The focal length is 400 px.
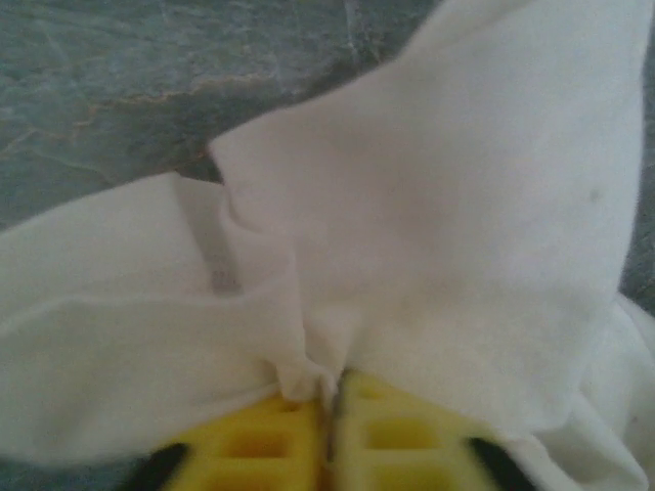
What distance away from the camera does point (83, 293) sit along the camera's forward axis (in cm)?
7.9

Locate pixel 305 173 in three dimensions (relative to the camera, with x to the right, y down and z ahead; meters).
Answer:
(-0.004, -0.015, 0.085)

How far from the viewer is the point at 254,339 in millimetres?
84

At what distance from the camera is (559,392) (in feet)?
0.332

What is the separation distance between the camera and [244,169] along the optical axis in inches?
3.24

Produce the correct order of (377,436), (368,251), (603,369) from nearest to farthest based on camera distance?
(377,436) → (368,251) → (603,369)

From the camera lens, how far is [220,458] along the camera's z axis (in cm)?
6.2

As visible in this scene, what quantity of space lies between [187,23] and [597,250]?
0.110 m

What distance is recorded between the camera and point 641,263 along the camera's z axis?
0.125 meters

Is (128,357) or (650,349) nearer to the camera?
(128,357)

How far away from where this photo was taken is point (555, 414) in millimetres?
100

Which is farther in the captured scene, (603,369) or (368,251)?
(603,369)

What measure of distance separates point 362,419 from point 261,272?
0.035 meters

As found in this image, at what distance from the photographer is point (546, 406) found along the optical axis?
100 mm

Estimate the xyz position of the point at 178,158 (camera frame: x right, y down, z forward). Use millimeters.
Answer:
(-29, -18, 81)

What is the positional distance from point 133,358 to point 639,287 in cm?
14.7

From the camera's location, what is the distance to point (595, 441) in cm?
10.5

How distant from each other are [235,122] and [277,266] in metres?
0.031

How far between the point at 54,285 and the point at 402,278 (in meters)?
0.072

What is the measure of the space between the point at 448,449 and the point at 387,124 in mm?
63

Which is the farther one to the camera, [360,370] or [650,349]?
[650,349]

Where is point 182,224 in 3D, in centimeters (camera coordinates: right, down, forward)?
(-2.9, -0.4, 8.2)

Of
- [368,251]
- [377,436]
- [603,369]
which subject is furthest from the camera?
[603,369]
